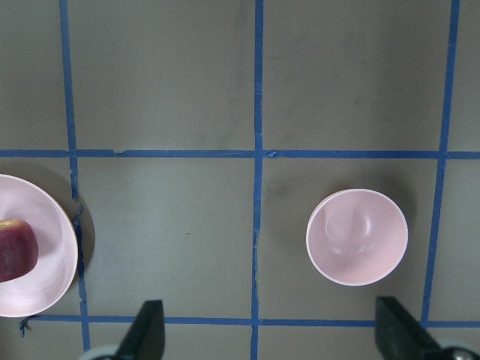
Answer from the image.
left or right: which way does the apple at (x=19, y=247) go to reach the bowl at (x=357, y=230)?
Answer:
right
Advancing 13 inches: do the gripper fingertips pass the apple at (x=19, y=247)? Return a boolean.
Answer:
true
